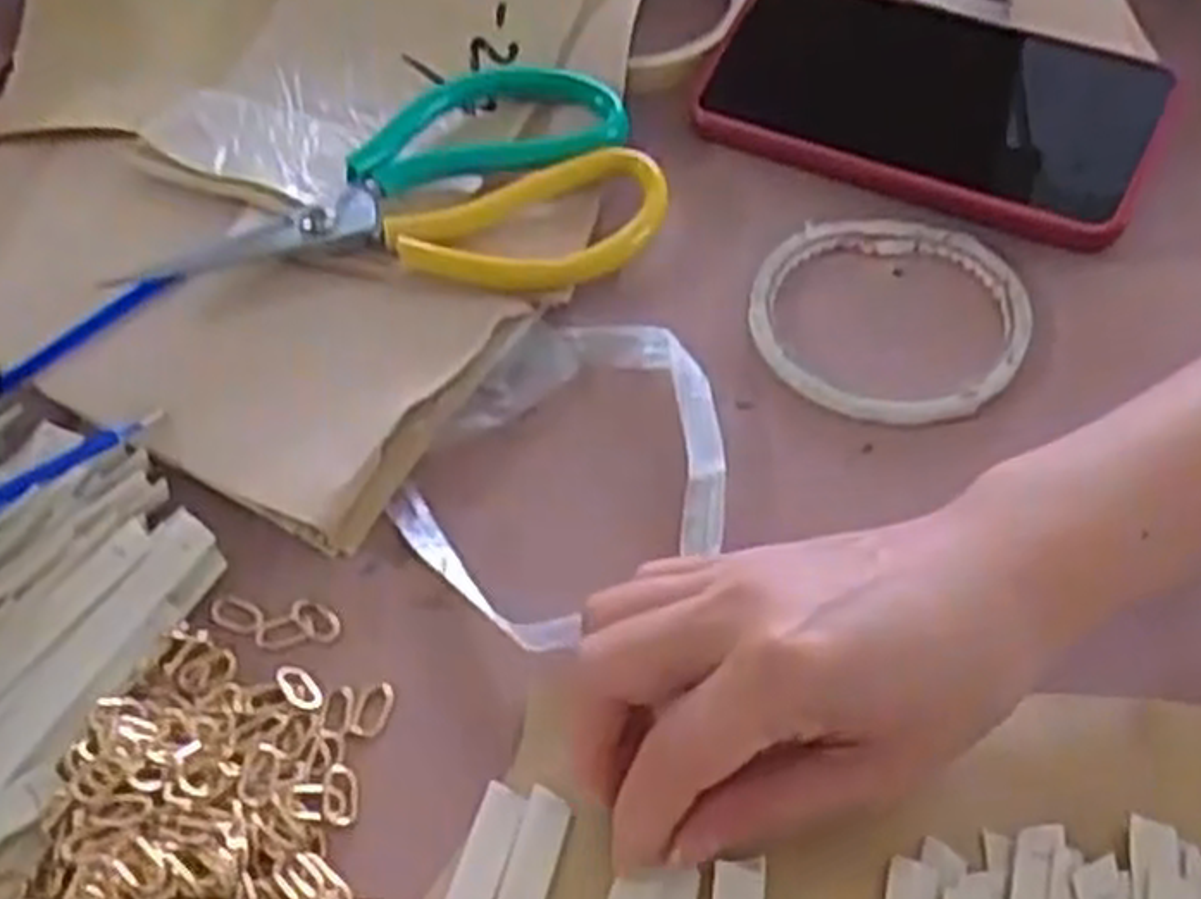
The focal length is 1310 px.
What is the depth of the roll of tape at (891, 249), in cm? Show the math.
Edge pixels: (746, 323), (1033, 323)
True size ≈ 9.9 cm
Apparent size = 1033 − 746 = 287 px
Distance = focal length × true size ÷ apparent size = 1310 × 9.9 ÷ 287 = 45.2 cm
